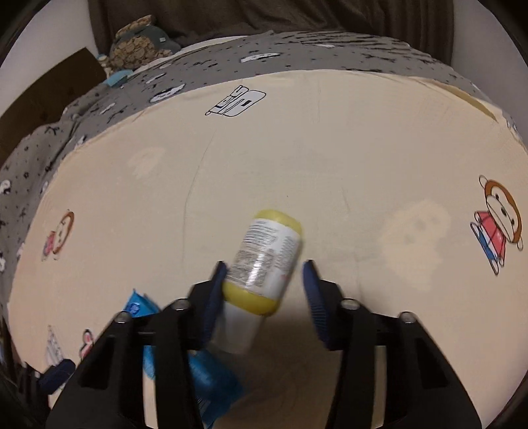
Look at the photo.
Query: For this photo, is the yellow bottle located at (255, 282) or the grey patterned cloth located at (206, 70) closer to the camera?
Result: Closer: the yellow bottle
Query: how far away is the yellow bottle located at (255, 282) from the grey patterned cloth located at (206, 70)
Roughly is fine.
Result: The distance is about 49 cm.
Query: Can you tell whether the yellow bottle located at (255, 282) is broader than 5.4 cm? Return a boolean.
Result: False
